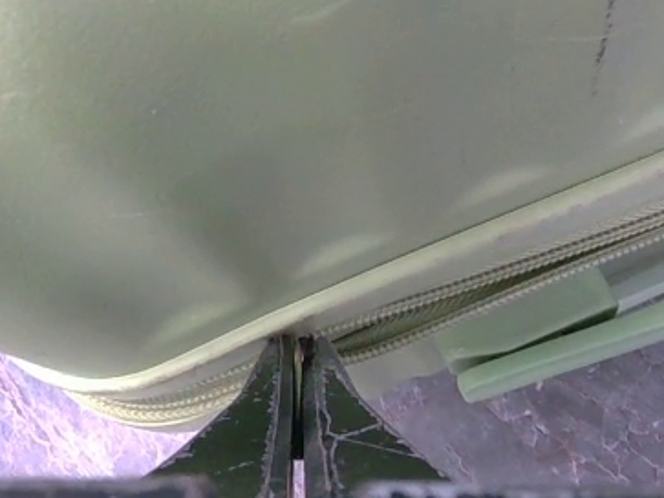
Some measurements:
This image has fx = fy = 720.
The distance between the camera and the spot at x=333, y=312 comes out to 5 inches.
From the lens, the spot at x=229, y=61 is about 3 inches away.
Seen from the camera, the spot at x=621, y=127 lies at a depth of 4 inches.
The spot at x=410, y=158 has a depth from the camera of 4 inches.
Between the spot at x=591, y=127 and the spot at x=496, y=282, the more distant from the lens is the spot at x=496, y=282.
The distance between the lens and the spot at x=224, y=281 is 5 inches.
